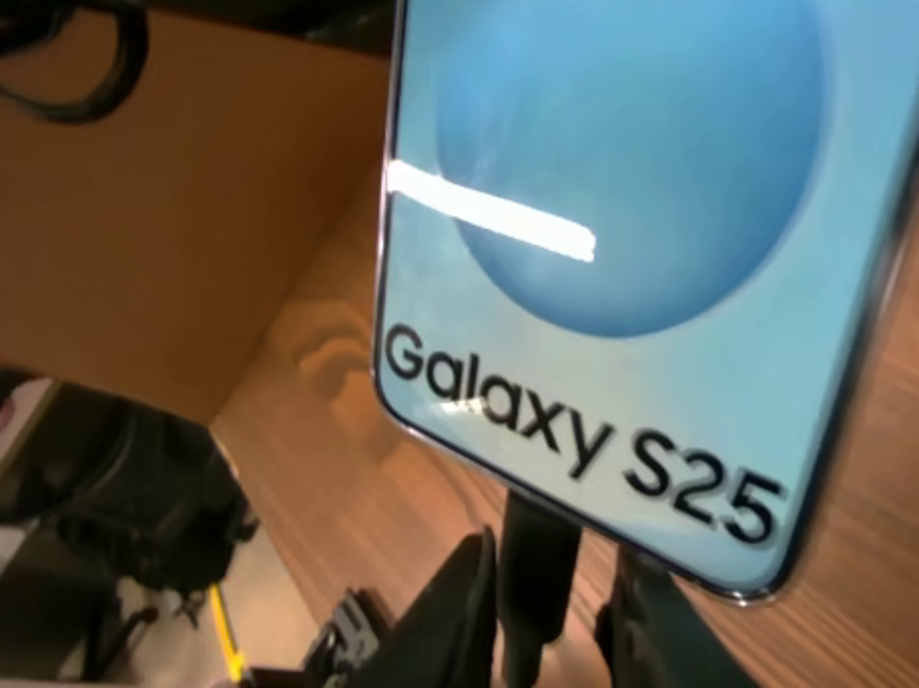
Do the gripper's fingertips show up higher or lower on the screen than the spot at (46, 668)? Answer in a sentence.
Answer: In the camera image, the gripper's fingertips appear higher than the spot at (46, 668).
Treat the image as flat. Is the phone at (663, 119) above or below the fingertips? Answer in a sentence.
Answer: The phone at (663, 119) appears above the fingertips in the image.
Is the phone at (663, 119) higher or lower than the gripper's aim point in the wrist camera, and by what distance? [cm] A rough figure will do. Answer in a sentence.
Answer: Seen from the wrist camera, the phone at (663, 119) sits off the gripper axis vertically, at 6 cm up.
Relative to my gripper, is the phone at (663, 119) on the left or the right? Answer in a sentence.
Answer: To line up with the phone at (663, 119), the gripper must shift right.
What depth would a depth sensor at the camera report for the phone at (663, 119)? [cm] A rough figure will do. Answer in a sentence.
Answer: Judging by eye, the phone at (663, 119) is 7 cm from the camera.
